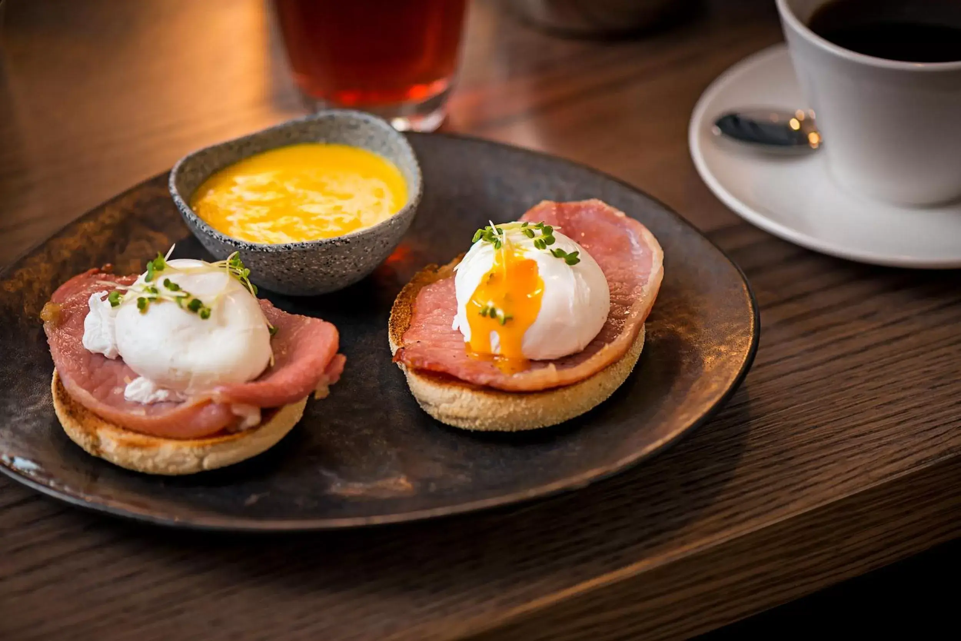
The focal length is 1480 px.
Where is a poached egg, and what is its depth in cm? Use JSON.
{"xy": [183, 334], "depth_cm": 49.5}
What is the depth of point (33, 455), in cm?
49.3
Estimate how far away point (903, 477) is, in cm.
51.6
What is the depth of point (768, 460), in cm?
52.3
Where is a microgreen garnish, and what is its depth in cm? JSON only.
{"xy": [175, 289], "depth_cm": 50.1}
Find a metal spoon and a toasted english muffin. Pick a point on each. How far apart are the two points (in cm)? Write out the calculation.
Metal spoon: at (771, 129), depth ≈ 67.6 cm
Toasted english muffin: at (497, 401), depth ≈ 50.7 cm
Offset in the image plane ≈ 17.2 cm
Depth offset = 67.6 - 50.7 = 16.9 cm
Distance = √(offset in the image plane² + depth offset²) = √(17.2² + 16.9²) = 24.1 cm
